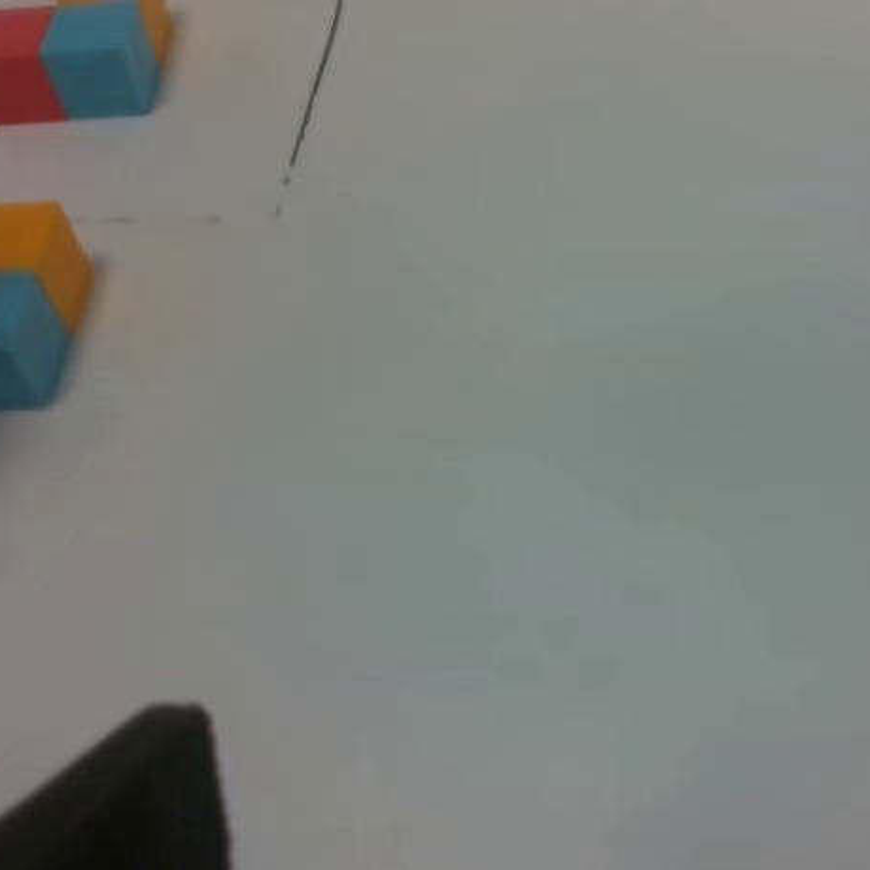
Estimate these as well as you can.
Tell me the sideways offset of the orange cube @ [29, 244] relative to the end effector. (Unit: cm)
left by 19.4 cm
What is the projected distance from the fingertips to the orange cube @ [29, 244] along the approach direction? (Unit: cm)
32.7 cm
